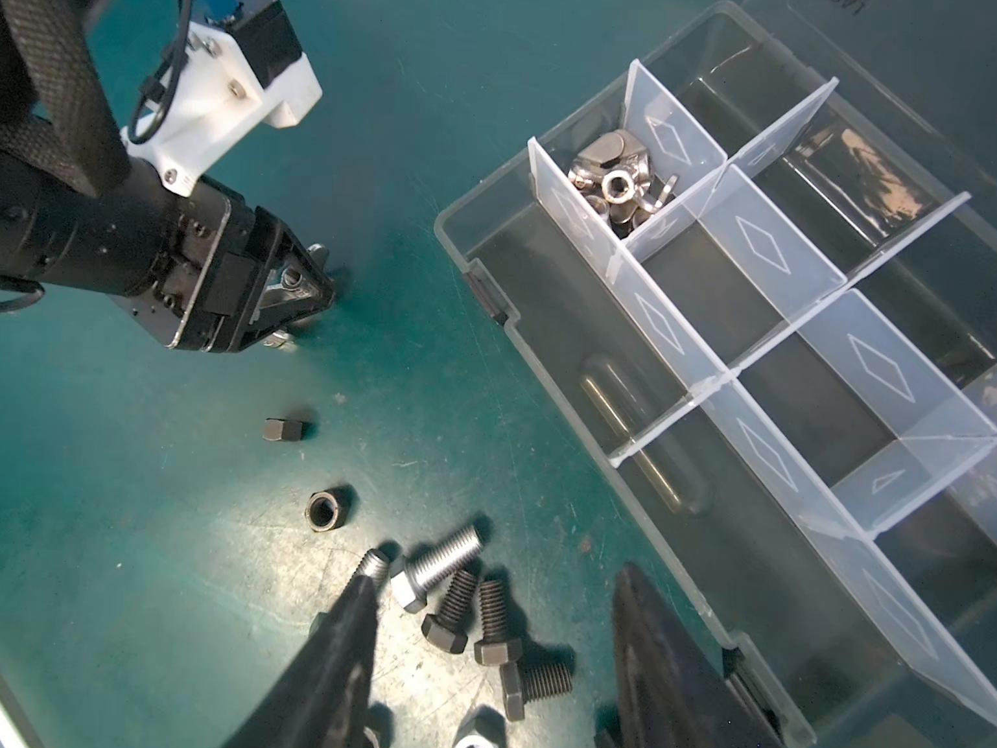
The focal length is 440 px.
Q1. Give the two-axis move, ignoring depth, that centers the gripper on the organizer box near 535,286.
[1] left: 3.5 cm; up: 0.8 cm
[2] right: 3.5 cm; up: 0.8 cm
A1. 2

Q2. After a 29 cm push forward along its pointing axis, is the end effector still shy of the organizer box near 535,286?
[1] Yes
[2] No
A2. 2

